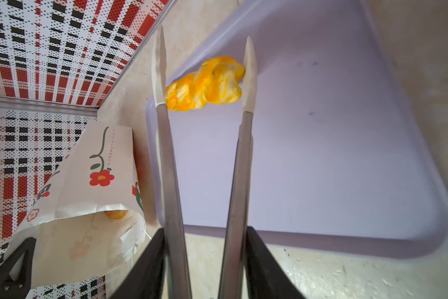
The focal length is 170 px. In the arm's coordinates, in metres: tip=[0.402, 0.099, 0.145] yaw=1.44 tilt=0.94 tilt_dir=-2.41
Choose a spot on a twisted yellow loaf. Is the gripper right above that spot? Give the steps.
Twisted yellow loaf: pixel (207, 82)
Where the gripper would land: (201, 239)
Error right in the image ≈ -0.057 m (measured parallel to the ground, though from here the point appears right of the landing spot)
Error up in the image ≈ 0.118 m
Image right, in the arm's axes = (cos(yaw), sin(yaw)) = (cos(1.44), sin(1.44)) = (0.130, 0.991)
Image up, in the arm's axes = (-sin(yaw), cos(yaw)) = (-0.991, 0.130)
Move = error right * image right + error up * image up = -0.057 * (0.130, 0.991) + 0.118 * (-0.991, 0.130) = (-0.124, -0.041) m
Target = tip + move = (0.402, 0.099) + (-0.124, -0.041) = (0.278, 0.058) m
Length of the move = sqrt((-0.124)^2 + (-0.041)^2) = 0.131 m
Lined up (within 0.02 m)? 0.131 >= 0.02, so no
